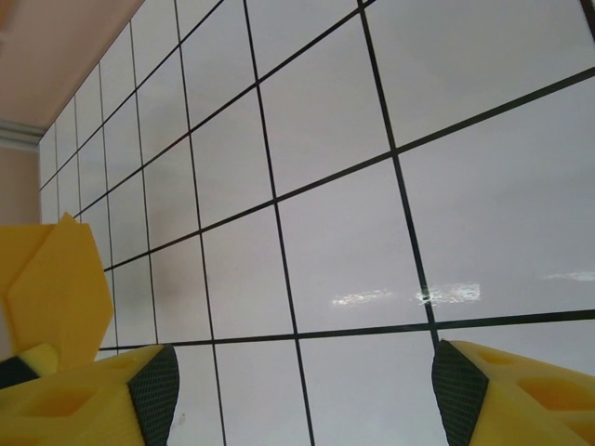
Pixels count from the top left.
est. distance the point at (362, 374) to the point at (509, 343) (cm): 8.7
the point at (366, 160) z-depth (cm): 22.8
the point at (366, 160)–the point at (114, 219) distance (cm): 36.7
the point at (94, 31) observed depth (cm): 51.1
